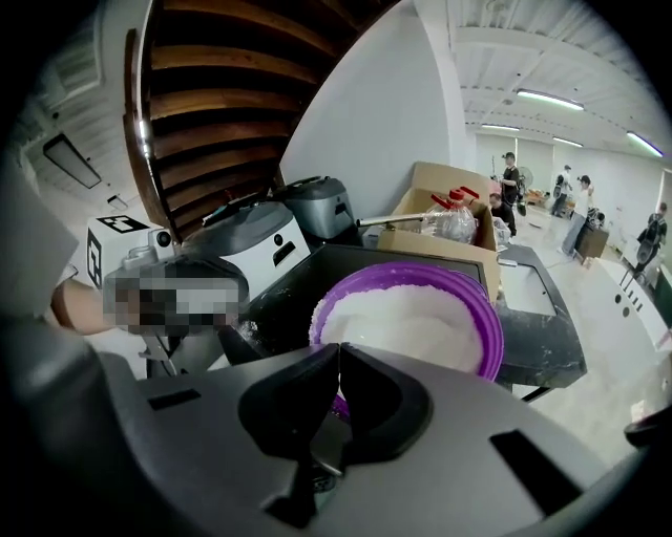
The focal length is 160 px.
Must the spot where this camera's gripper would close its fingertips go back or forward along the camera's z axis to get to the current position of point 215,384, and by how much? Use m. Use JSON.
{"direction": "back", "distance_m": 0.063}

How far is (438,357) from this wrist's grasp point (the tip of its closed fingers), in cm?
11.2

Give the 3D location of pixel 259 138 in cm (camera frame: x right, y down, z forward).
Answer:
(-71.5, -114.6, 110.1)

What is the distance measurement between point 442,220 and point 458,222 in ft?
0.247

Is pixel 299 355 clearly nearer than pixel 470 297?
Yes

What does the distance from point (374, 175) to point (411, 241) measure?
2.972ft

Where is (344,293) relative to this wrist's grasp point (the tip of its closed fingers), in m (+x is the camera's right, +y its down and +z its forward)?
(0.013, -0.023, 0.077)

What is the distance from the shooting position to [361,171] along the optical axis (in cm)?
126.7

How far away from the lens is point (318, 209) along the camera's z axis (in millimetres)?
1057

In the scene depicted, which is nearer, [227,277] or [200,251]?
[227,277]

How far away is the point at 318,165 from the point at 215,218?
1197 mm

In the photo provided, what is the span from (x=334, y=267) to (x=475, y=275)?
1.351ft

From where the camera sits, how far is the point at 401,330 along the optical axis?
156 mm

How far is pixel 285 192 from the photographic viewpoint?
107.9 centimetres

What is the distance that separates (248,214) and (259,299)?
13.14 inches

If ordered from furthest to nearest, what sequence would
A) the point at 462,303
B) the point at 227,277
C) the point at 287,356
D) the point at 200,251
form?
the point at 200,251 → the point at 462,303 → the point at 227,277 → the point at 287,356

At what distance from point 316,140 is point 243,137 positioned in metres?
0.648

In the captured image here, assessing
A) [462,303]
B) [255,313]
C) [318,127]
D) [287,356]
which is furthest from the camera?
[318,127]

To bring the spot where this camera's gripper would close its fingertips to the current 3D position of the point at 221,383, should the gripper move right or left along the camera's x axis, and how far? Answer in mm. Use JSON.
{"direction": "left", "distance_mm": 40}

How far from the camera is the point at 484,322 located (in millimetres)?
109

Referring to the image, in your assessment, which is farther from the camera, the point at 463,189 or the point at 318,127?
the point at 318,127

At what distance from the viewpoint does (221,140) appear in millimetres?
816

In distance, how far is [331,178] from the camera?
1.089m

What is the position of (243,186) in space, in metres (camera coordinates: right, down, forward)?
(-1.101, -0.923, 1.528)

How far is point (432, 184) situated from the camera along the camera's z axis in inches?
37.36

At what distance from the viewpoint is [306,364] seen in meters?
0.074

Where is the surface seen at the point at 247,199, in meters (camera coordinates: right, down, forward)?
(-0.386, -0.281, 0.578)
